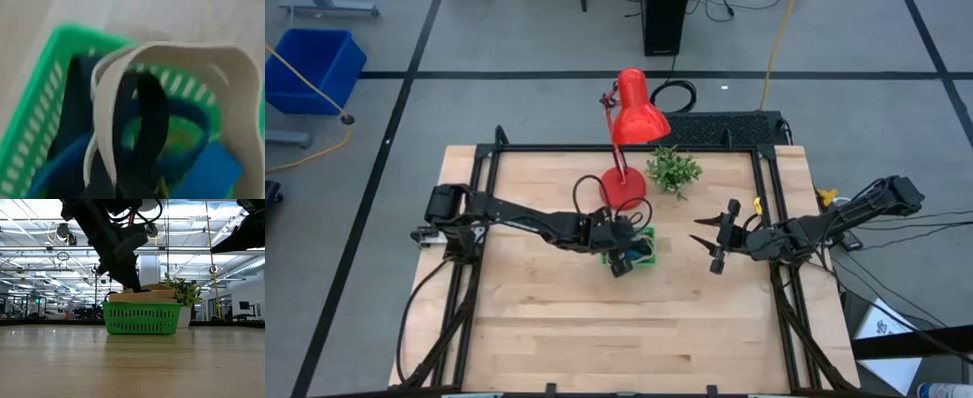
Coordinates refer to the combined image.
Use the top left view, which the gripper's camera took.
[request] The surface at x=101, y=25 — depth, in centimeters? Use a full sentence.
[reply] In this image, the depth of the surface at x=101, y=25 is roughly 23.2 cm.
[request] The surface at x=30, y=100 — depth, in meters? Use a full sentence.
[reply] The z-distance from the camera to the surface at x=30, y=100 is 0.146 m.
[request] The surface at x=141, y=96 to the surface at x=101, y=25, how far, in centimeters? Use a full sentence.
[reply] The actual distance between the surface at x=141, y=96 and the surface at x=101, y=25 is close to 9.6 cm.
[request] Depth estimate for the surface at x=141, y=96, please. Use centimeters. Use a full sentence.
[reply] The estimated depth of the surface at x=141, y=96 from the camera is 15.7 cm.
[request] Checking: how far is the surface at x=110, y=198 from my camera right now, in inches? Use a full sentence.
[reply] From where the picture was taken, the surface at x=110, y=198 is about 3.2 in away.
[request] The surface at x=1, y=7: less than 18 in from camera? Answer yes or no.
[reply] yes
